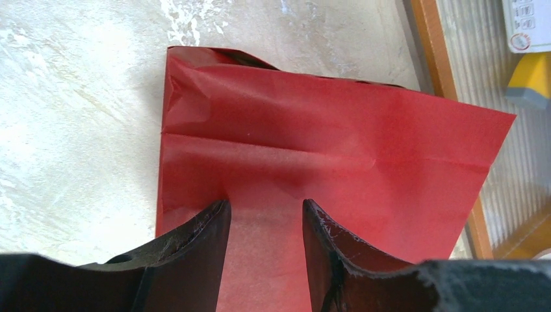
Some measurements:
claw tip to the red paper at (280, 138) distance (m) = 0.037
